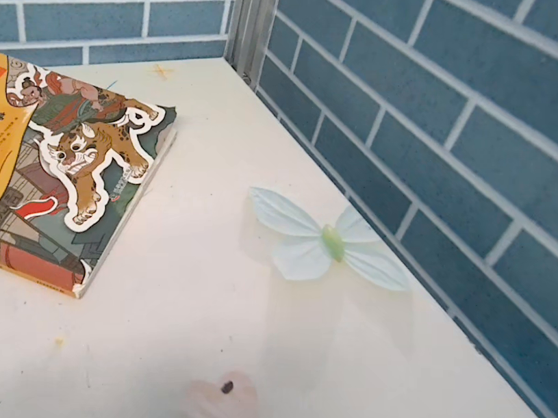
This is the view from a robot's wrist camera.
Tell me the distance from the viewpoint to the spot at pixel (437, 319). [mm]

About 320 millimetres

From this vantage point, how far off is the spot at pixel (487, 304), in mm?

About 354 millimetres

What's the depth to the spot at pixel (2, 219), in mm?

About 249 millimetres

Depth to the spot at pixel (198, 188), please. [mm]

About 335 millimetres

